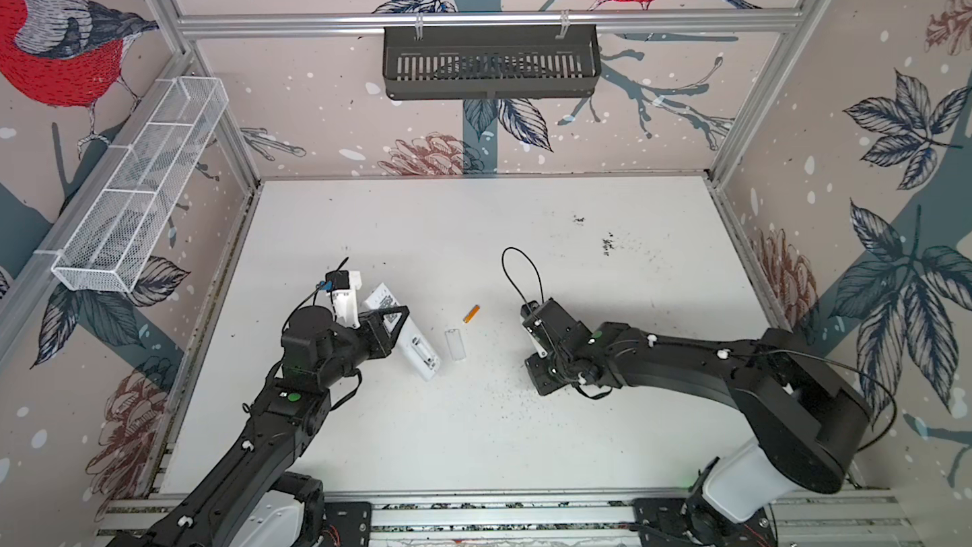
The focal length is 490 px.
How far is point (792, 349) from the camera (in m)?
0.48
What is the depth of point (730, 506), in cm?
61.2
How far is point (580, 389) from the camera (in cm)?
78.6
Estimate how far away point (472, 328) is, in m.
0.98
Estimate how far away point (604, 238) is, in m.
1.12
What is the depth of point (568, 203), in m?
1.20
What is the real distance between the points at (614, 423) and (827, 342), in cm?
43.5
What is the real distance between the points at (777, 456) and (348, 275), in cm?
57.9
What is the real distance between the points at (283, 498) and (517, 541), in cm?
35.4
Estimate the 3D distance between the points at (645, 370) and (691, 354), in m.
0.07
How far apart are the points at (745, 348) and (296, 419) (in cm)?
51.4
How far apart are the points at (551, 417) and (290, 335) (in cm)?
48.6
